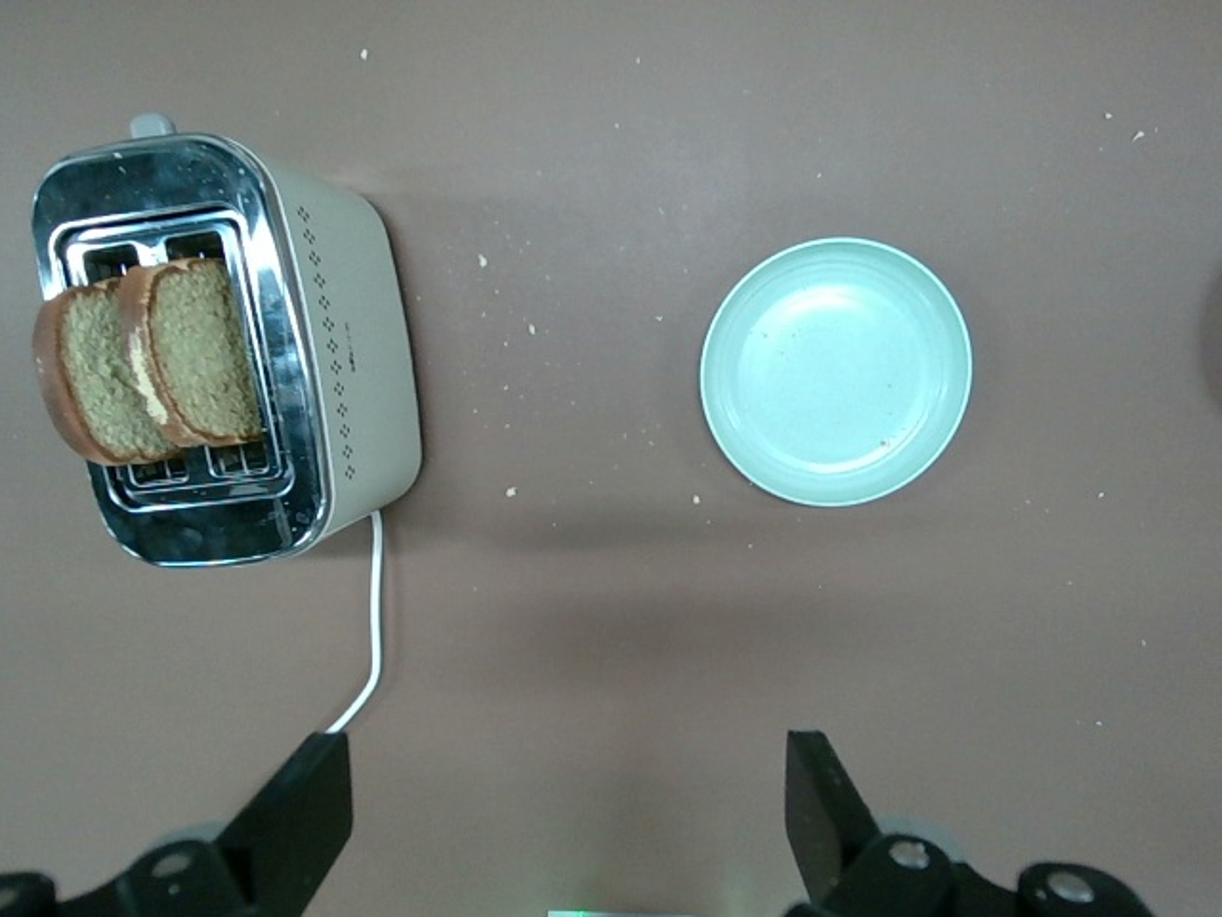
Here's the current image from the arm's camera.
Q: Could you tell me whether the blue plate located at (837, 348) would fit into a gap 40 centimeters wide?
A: Yep.
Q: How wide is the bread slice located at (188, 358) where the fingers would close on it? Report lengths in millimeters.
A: 61 millimeters.
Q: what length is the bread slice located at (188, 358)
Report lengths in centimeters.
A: 9.9 centimeters.
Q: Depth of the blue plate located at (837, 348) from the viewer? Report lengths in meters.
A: 0.558 meters.
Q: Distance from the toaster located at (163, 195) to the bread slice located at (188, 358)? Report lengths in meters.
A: 0.093 meters.
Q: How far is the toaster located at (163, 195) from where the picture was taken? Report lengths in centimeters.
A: 40.6 centimeters.
